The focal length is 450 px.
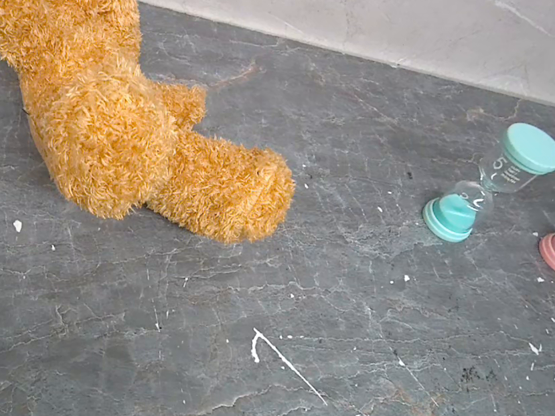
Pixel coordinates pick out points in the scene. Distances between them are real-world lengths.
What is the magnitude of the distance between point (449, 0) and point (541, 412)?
41.3 centimetres

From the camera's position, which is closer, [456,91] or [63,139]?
[63,139]

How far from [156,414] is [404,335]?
21.1 centimetres

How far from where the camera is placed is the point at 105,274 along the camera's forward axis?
1.032 feet

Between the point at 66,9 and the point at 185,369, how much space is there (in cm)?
26.9

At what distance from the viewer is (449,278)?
0.451 meters

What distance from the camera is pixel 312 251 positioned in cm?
40.7

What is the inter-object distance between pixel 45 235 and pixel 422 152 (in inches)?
15.39

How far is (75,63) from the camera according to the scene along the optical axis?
29.7cm

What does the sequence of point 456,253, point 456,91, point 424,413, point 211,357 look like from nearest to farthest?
point 211,357
point 424,413
point 456,253
point 456,91

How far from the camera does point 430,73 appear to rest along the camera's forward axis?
66.1 cm

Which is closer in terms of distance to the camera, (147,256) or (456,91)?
(147,256)

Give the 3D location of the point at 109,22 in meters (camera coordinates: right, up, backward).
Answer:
(-0.136, 0.142, -0.357)

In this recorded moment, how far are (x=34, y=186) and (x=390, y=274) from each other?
30.9cm

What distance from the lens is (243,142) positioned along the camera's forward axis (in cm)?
45.0

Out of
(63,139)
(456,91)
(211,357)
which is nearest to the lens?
(63,139)

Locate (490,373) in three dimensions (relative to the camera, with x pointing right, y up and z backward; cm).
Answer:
(15.7, -12.4, -40.7)

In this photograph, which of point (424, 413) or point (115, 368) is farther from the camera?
point (424, 413)

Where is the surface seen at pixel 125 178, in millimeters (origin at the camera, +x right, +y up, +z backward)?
(-75, 14, -216)

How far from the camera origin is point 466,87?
2.088 feet

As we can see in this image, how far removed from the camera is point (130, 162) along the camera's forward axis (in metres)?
0.212

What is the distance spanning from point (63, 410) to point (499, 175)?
14.86 inches

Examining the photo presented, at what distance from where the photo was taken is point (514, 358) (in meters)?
0.426
